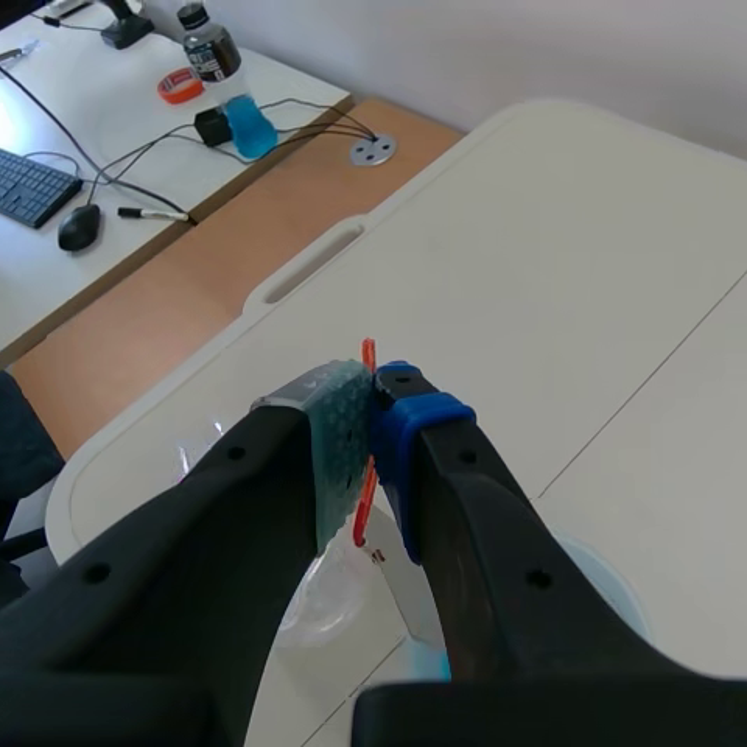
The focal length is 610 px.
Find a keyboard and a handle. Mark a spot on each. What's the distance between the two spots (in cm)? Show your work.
Keyboard: at (7, 182), depth ≈ 107.9 cm
Handle: at (338, 237), depth ≈ 52.1 cm
Offset in the image plane ≈ 71.6 cm
Depth offset = 107.9 − 52.1 = 55.8 cm
Total distance = √(offset in the image plane² + depth offset²) = √(71.6² + 55.8²) = 90.8 cm
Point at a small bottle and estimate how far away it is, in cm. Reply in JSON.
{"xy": [213, 55], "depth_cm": 84.2}
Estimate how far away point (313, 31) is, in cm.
101.4
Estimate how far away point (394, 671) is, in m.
0.312
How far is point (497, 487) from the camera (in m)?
0.084
